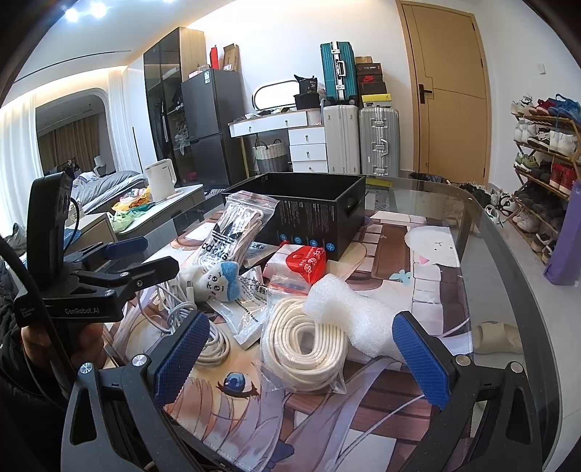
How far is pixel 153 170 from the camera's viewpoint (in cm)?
96.5

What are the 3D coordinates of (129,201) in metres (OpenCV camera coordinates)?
(-1.047, -0.304, 1.036)

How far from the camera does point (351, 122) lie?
162.2 centimetres

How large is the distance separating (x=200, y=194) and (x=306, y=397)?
1.254m

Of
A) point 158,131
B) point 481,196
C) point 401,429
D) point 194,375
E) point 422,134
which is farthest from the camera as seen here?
point 158,131

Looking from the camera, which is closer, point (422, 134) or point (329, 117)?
point (329, 117)

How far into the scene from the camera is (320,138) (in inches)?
71.30

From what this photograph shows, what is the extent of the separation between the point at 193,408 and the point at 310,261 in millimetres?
172

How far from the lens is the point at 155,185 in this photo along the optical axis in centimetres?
101.0

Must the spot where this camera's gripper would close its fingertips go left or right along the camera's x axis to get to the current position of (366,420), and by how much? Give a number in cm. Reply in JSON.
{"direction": "right", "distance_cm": 4.1}

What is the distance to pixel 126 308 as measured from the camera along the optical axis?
0.212 m

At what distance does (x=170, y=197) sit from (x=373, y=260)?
46.40 inches

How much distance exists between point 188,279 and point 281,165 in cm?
214.3

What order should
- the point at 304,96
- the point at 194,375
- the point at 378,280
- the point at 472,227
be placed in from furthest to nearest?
the point at 304,96 → the point at 472,227 → the point at 378,280 → the point at 194,375

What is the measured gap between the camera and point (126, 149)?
2472 millimetres

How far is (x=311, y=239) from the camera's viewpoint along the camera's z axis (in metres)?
0.262

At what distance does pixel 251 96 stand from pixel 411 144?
189.3 cm

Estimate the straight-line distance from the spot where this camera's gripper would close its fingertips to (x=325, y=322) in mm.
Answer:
31

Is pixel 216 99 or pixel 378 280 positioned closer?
pixel 378 280

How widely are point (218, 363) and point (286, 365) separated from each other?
66 mm

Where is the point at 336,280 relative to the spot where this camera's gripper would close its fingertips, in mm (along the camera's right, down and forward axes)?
(25, -14, 38)

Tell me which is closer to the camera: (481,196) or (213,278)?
(213,278)

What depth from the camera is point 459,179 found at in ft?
6.300

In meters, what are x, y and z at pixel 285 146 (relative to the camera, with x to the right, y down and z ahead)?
(-0.161, -1.081, 2.107)

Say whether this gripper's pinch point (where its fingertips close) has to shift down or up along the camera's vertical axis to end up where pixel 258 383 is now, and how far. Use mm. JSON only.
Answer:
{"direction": "down", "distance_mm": 60}

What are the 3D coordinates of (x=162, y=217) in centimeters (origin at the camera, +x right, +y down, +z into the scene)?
(-67.1, -16.5, 91.4)

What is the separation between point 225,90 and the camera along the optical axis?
6.131ft
